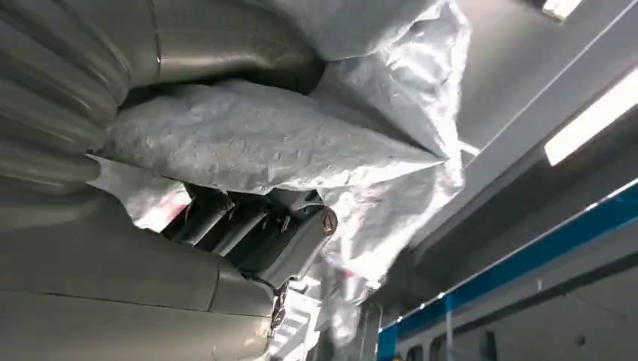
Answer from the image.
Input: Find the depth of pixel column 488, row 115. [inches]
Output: Depth: 96.9 in.
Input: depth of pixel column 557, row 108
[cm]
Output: That's 231.6 cm.
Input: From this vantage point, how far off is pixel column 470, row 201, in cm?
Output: 316.3 cm, roughly.
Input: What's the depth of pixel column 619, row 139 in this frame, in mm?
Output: Looks like 2199 mm.
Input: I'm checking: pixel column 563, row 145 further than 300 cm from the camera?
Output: no
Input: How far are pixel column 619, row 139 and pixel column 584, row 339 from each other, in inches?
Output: Around 54.2 in, point to point.
